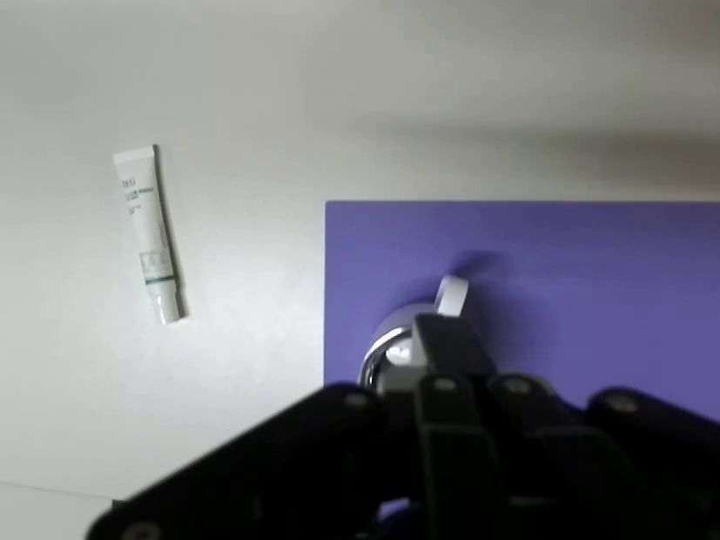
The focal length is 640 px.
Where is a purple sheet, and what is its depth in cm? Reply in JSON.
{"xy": [623, 298], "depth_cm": 47.4}
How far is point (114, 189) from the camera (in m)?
0.519
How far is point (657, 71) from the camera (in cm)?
45.4
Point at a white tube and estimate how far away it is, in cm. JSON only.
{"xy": [136, 163], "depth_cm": 51.0}
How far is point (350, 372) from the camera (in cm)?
50.9
